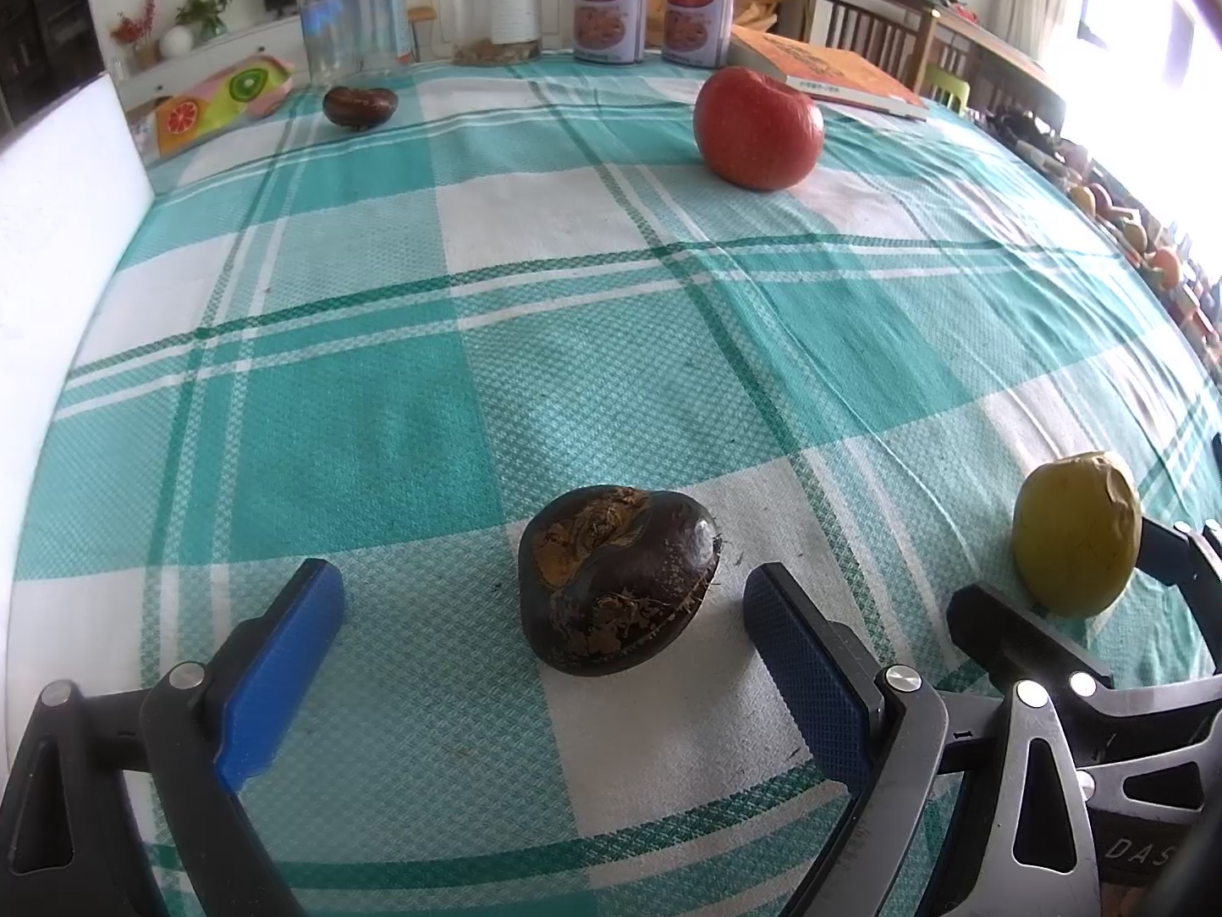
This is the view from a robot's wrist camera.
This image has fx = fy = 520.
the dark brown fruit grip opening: 3.7 cm
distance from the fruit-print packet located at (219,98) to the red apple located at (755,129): 38.2 cm
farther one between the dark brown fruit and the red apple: the red apple
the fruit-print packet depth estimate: 29.5 cm
